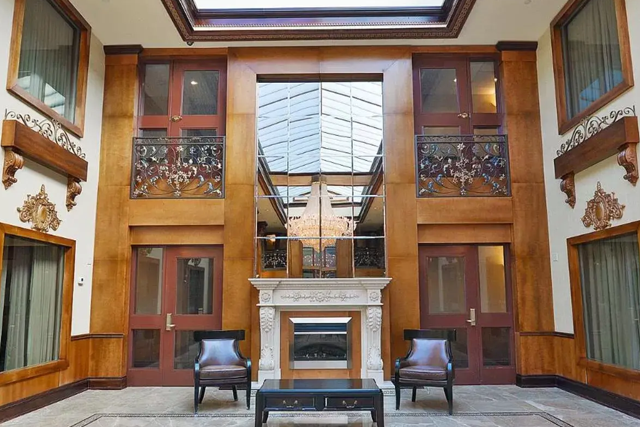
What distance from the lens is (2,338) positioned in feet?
17.1

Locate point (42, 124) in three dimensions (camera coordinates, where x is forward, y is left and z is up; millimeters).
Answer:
(5957, 3303, 1045)

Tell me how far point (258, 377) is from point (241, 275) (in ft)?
4.70

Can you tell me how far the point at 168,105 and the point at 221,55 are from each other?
1.14m

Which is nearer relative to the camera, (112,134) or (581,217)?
(581,217)

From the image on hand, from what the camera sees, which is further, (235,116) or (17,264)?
(235,116)

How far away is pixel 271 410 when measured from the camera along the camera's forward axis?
4.62 metres

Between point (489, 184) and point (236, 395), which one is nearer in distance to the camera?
point (236, 395)

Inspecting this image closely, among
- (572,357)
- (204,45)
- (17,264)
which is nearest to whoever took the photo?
(17,264)

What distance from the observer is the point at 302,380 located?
500 cm

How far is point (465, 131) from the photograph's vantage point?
25.4ft

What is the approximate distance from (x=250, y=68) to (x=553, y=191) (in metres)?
4.87

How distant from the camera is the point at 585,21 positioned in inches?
258

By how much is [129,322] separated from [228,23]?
4.60m

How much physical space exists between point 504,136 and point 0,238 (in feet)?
22.1

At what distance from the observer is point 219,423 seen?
4974 mm

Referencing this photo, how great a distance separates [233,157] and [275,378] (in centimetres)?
324

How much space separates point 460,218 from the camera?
7328 millimetres

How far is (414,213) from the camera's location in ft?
24.0

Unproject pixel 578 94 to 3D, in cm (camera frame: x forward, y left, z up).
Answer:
(668, -346, 158)

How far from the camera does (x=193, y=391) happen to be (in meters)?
6.57

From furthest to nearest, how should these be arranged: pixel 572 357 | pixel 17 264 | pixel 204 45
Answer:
pixel 204 45 → pixel 572 357 → pixel 17 264

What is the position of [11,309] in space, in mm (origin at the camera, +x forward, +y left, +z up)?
(5366, 3356, -1053)
